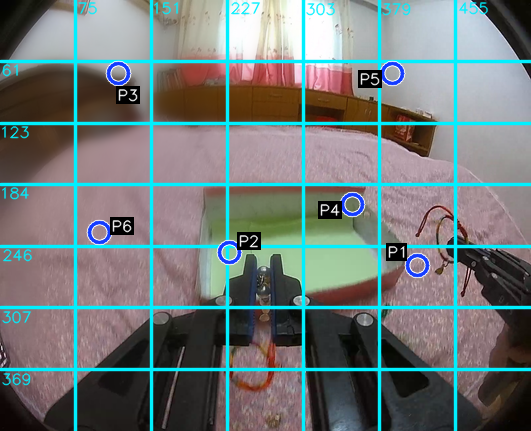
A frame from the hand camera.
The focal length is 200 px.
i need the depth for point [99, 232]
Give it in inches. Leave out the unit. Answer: 11.8
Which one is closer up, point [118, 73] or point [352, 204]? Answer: point [352, 204]
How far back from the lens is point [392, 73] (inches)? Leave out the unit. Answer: 75.5
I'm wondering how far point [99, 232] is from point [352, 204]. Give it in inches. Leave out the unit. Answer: 19.0
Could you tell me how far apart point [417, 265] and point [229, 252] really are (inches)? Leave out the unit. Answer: 12.7
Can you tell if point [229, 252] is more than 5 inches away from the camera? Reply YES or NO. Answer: YES.
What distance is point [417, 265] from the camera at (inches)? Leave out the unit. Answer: 10.6
